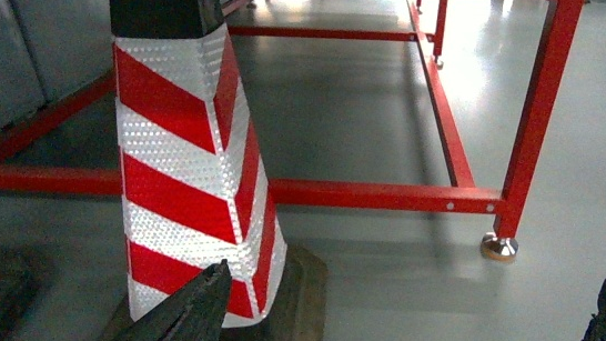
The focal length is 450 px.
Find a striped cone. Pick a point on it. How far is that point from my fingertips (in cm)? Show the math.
Where the fingertips would meet: at (396, 279), depth ≈ 10.1 cm
Striped cone: at (197, 201), depth ≈ 57.0 cm
Forward = object depth - fingertip depth = 57.0 - 10.1 = 46.9 cm
Right of the fingertips ≈ -21.3 cm
Down from the fingertips ≈ 0.7 cm
Straight-line distance = sqrt(forward^2 + right^2 + down^2) = sqrt(46.9^2 + (-21.3)^2 + 0.7^2) = 51.5 cm
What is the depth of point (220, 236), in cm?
59.3
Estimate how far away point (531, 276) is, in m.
0.91
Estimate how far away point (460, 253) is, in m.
0.97
